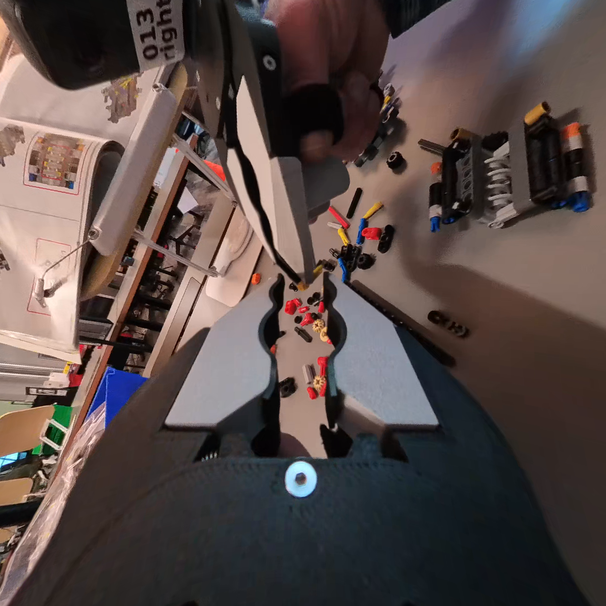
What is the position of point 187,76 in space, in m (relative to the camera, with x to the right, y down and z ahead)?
(-0.148, -0.291, 0.326)

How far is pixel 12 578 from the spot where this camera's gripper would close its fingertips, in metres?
0.414

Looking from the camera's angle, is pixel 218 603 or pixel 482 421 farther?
pixel 482 421

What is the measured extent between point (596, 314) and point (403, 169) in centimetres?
16.5

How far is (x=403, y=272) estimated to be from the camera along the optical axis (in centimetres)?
18.8

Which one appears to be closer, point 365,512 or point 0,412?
point 365,512

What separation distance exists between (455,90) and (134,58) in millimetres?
225

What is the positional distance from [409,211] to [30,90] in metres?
0.484

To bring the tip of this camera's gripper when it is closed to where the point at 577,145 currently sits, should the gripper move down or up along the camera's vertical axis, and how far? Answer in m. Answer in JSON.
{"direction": "up", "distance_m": 0.063}

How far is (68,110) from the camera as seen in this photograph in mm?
311

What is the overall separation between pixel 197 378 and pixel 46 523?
0.388m

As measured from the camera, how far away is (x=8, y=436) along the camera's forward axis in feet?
4.781

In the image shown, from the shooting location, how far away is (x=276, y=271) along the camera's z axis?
32.2 centimetres

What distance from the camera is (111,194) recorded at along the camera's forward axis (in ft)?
0.896

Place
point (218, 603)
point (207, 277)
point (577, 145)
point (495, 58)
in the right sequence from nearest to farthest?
point (218, 603) < point (577, 145) < point (495, 58) < point (207, 277)

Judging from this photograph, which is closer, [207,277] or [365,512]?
[365,512]

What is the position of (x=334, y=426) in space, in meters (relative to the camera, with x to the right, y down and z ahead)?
(0.023, 0.090, 0.186)

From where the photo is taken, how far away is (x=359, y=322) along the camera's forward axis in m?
0.097

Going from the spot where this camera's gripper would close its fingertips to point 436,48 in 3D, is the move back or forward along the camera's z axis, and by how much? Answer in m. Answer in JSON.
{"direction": "forward", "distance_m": 0.080}

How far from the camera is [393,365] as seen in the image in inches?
3.09

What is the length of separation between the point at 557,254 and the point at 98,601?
0.629 feet

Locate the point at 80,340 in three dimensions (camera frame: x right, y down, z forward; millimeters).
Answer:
(-1161, 197, 1328)

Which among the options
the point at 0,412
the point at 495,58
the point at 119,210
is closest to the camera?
the point at 495,58

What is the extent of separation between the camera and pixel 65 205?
265 mm

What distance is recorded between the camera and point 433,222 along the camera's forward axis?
15.6 cm

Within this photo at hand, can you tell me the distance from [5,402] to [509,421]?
25.737 ft

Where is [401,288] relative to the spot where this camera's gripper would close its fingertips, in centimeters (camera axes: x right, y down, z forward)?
(7.1, 0.5, 3.3)
